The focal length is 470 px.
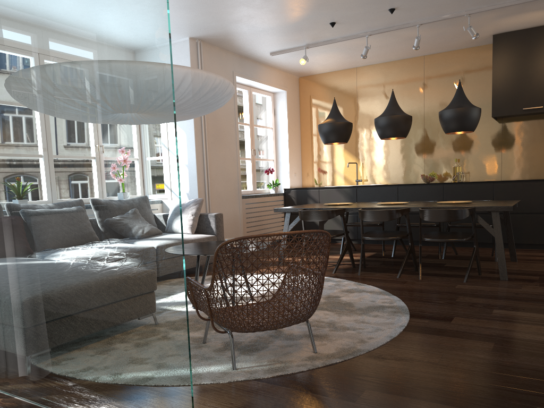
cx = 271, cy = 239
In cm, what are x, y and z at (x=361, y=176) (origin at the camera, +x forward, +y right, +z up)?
(778, 148, 105)

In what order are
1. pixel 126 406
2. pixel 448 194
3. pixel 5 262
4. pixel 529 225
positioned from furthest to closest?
pixel 448 194
pixel 529 225
pixel 5 262
pixel 126 406

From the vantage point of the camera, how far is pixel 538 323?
3.02 meters

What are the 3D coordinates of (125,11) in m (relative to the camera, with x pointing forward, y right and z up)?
(1.57, -0.49, 0.76)

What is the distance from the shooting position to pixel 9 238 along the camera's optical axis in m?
2.09

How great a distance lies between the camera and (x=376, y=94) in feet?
24.6

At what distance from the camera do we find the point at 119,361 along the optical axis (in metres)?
1.80

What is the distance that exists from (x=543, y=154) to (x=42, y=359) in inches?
261

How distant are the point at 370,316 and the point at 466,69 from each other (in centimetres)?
506

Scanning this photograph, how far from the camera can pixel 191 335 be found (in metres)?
3.02

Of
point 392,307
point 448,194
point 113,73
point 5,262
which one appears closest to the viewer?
point 113,73

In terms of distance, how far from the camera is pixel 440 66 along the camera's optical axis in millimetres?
6949

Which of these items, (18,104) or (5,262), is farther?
(5,262)

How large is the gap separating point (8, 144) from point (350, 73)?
6567 millimetres

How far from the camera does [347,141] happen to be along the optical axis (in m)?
5.54

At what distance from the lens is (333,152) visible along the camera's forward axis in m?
7.99

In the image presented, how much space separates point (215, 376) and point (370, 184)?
5918mm

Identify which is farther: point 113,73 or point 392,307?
point 392,307

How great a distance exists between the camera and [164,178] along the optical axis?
61.6 inches

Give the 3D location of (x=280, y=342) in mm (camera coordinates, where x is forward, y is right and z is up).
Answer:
(2823, 53, -619)

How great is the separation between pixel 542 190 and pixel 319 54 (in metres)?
3.50

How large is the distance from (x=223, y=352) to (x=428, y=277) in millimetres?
2625

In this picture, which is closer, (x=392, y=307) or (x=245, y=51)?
(x=392, y=307)
